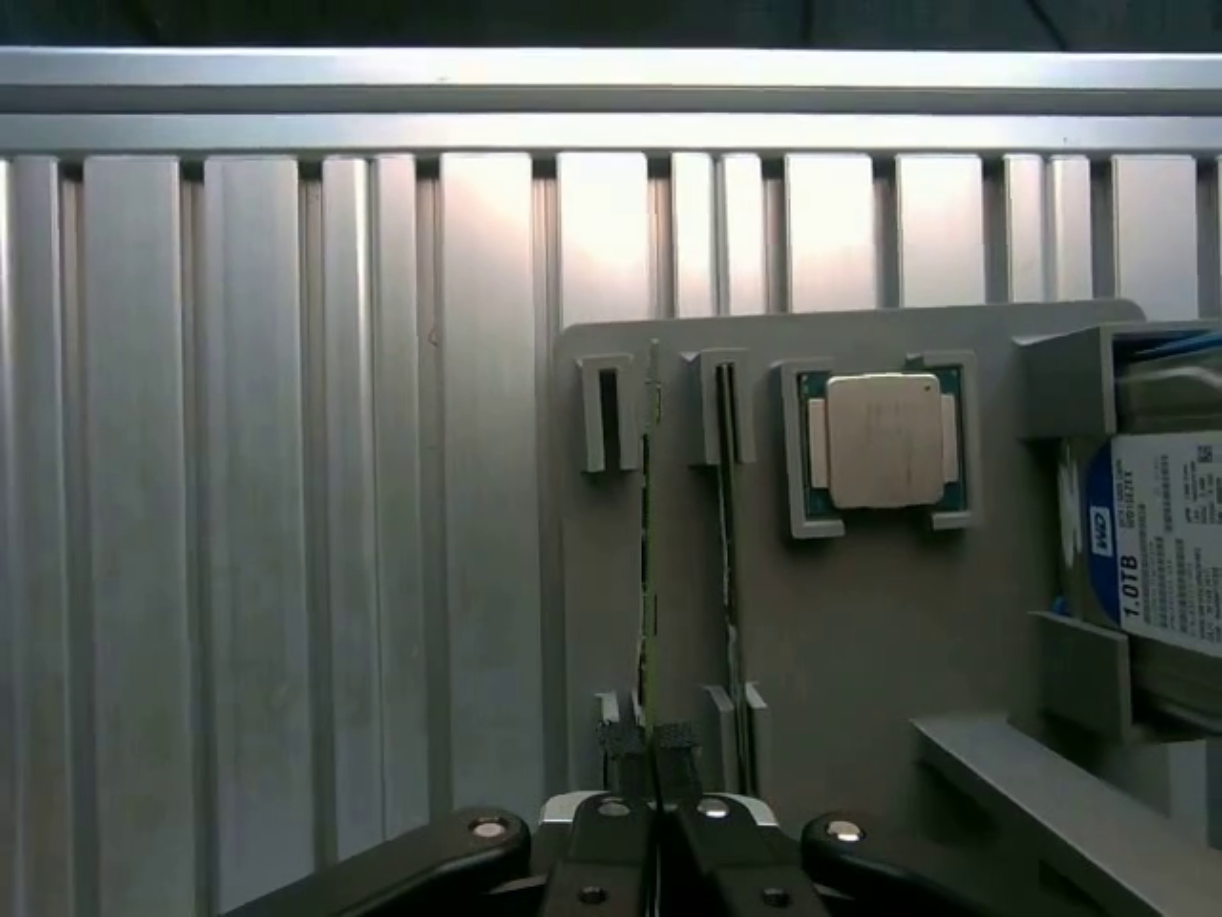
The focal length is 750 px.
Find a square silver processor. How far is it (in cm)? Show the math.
Pixel: (884, 415)
Opposite edges: (882, 375), (888, 507)
Apparent size = sqrt((888 - 882)^2 + (507 - 375)^2) = 132 px
Real size: about 4.3 cm
Distance = focal length * real size / apparent size = 750 * 4.3 / 132 = 24.4 cm
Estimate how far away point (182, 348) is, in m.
0.251
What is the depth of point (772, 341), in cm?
25.6
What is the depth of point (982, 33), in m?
1.151
